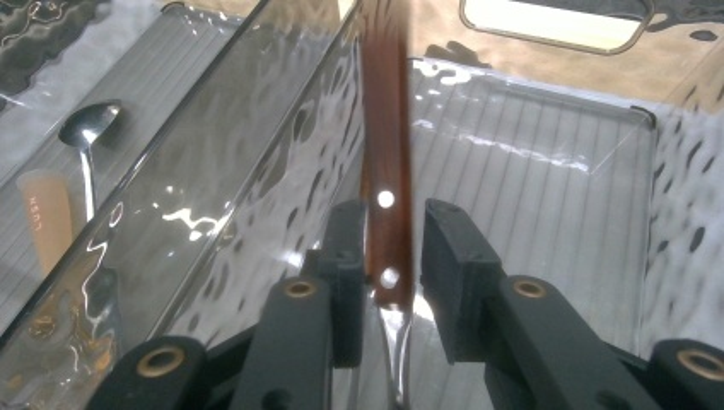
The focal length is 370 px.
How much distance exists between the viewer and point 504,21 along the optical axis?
19.3 centimetres

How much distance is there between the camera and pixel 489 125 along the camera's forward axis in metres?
0.211

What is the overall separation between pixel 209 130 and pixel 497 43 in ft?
0.525

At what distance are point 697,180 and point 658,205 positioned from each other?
2.6cm

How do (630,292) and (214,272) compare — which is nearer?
(214,272)

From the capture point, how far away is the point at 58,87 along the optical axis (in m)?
0.230

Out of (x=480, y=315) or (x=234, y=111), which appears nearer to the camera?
(x=480, y=315)

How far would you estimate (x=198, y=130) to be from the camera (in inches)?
5.67

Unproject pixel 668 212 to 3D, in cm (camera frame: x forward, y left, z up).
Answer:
(16.3, -13.6, -0.3)

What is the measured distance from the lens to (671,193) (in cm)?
16.6

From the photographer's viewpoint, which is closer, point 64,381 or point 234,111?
point 64,381

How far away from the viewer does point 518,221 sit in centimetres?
18.4

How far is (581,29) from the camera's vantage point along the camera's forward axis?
181 millimetres

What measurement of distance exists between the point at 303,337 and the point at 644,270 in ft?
0.580

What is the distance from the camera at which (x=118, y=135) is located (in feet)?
0.736

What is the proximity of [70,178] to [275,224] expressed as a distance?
5.77 inches

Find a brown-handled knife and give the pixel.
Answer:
[388, 128]

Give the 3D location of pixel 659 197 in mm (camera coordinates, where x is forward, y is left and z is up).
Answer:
(175, -142, 4)
